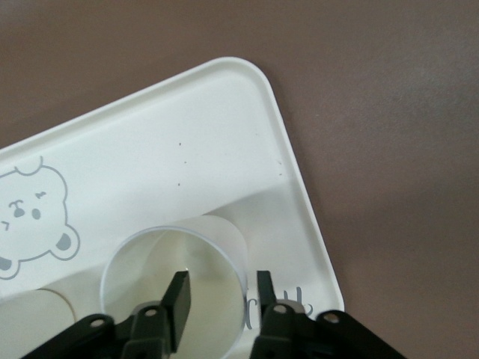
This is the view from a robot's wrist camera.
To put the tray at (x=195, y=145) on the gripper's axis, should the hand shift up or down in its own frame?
up
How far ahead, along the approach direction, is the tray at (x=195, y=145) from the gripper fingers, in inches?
approximately 2.7 in
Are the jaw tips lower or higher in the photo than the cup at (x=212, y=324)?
higher
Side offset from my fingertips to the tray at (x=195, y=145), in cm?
left 2.3 cm
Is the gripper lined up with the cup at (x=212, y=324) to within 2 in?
yes
